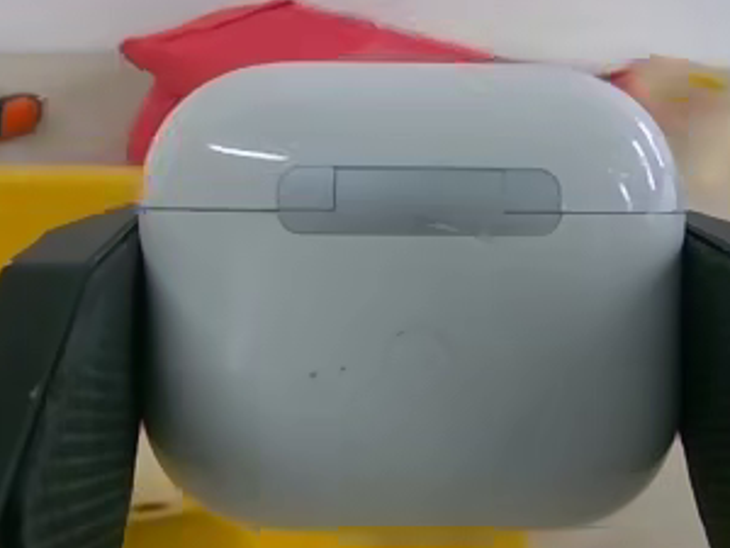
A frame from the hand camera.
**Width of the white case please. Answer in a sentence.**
My estimate is 1.9 inches.

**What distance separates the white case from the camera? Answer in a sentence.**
I'd estimate 3.4 inches.

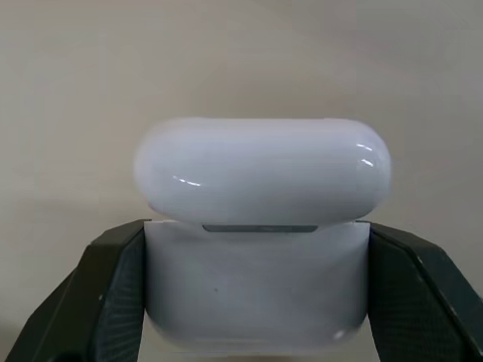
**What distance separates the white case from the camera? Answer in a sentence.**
I'd estimate 2.8 inches.

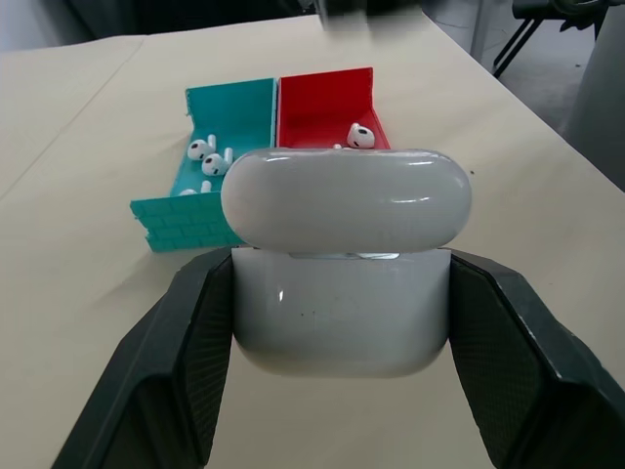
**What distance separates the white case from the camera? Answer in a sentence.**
I'd estimate 3.3 inches.

